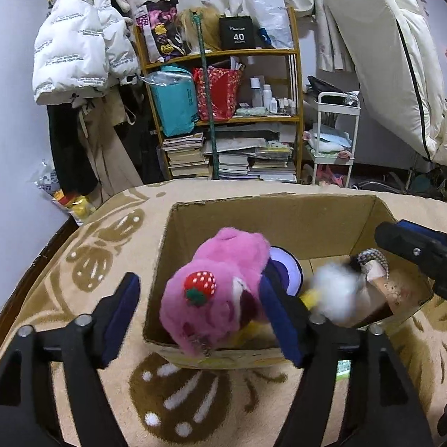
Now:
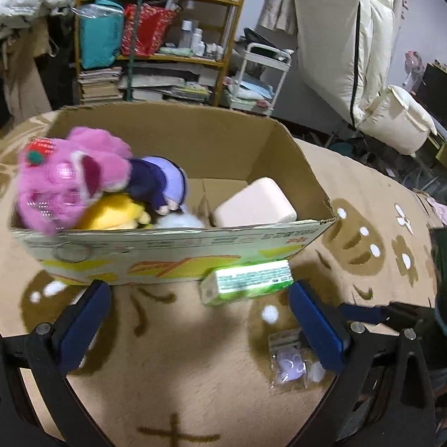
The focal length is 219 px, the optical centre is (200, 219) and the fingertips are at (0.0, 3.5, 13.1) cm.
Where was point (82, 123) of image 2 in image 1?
[194, 218]
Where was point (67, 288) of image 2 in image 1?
[181, 370]
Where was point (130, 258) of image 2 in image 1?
[257, 357]
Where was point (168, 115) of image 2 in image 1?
[275, 205]
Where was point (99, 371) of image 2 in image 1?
[203, 441]
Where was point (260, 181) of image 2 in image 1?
[368, 264]
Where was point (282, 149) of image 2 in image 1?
[381, 224]
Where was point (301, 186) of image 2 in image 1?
[402, 263]
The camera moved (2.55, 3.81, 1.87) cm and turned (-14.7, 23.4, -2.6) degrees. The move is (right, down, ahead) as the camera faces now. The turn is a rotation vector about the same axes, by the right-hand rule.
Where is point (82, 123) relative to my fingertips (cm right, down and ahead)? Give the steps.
Match in image 1: (194, 218)
Lens distortion: too large to triangulate
Depth by eye ≈ 18.6 cm
Right of the camera ≈ -12.2 cm
Down from the camera ≈ -10.0 cm
From the fingertips = (right, down, depth) − fingertips = (-12.2, -10.0, 18.6) − (0.0, 3.5, 13.1) = (-12.2, -13.5, 5.5) cm
Between the fingers? no
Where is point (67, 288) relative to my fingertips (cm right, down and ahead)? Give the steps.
Match in image 1: (181, 370)
Lens distortion: too large to triangulate
Depth by eye ≈ 18.3 cm
Right of the camera ≈ -13.4 cm
Down from the camera ≈ 6.9 cm
From the fingertips = (right, down, depth) − fingertips = (-13.4, 6.9, 18.3) − (0.0, 3.5, 13.1) = (-13.4, 3.4, 5.2) cm
Between the fingers? no
